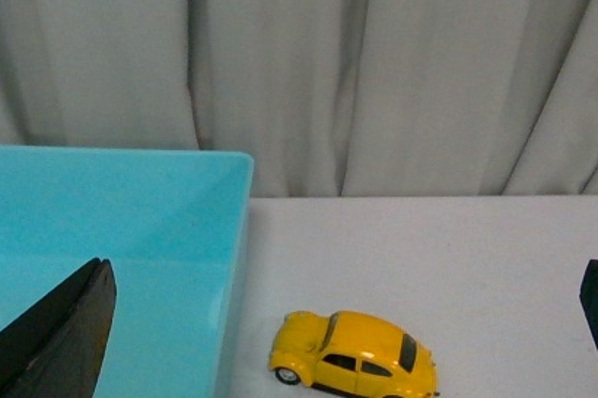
Along where the gripper points, the separation between its tips and the toy near <353, 359> is 6.3 inches.
The left/right displacement of the toy near <353, 359> relative to the tool tip is 1.2 inches to the right.
To point right at the toy near <353, 359>, the image-frame shift for the gripper is down.
